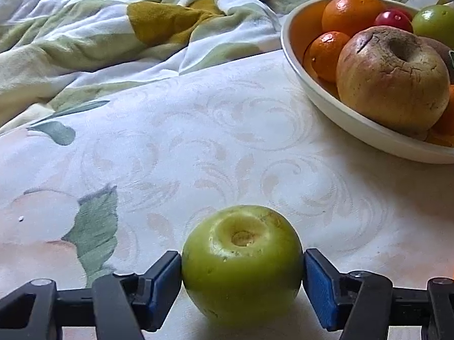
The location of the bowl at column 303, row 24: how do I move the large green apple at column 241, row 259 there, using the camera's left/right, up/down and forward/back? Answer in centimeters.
right by 4.8 cm, up by 14.9 cm, forward by 14.9 cm
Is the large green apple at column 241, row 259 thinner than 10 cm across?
yes
